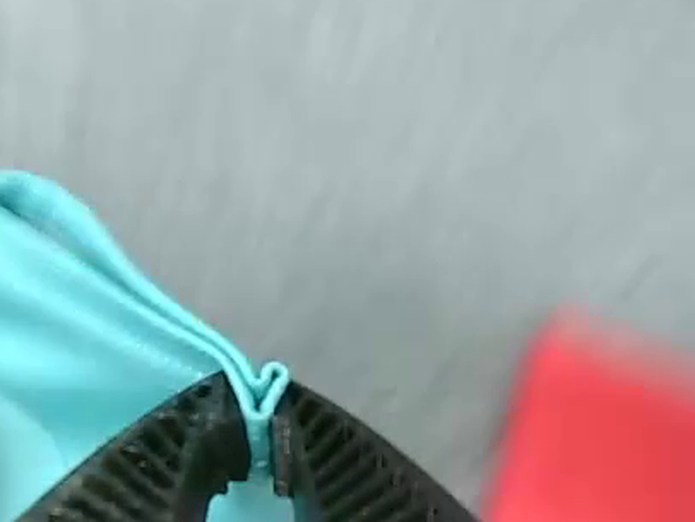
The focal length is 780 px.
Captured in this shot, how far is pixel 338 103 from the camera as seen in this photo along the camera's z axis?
0.345 metres

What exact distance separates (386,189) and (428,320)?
60mm

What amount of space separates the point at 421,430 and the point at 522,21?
18.9 centimetres

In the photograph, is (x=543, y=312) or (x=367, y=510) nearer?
(x=367, y=510)

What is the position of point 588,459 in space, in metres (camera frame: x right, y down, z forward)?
(0.096, 0.079, 0.314)

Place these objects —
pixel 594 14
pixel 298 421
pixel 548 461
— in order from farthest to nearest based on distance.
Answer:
pixel 594 14 > pixel 548 461 > pixel 298 421

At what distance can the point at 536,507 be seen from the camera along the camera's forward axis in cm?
30.8

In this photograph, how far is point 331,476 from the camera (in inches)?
4.27

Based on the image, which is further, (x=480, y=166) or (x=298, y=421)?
(x=480, y=166)

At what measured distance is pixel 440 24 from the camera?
0.357 m

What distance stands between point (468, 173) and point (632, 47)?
0.098 metres

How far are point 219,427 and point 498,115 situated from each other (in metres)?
0.264

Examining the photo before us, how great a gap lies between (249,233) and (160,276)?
4.1cm

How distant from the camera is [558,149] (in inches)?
13.89

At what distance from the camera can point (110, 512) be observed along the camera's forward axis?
0.095m

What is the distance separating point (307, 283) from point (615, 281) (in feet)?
0.439

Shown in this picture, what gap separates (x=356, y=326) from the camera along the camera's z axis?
12.86 inches

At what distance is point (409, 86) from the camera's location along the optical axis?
0.350 meters

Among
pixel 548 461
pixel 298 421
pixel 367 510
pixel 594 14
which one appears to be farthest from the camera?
pixel 594 14

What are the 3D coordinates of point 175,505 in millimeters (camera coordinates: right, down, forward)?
(-22, 32, 99)

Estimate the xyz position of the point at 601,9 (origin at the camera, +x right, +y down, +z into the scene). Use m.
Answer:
(0.115, -0.114, 0.368)

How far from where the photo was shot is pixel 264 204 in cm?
33.3

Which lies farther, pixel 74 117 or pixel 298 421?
pixel 74 117
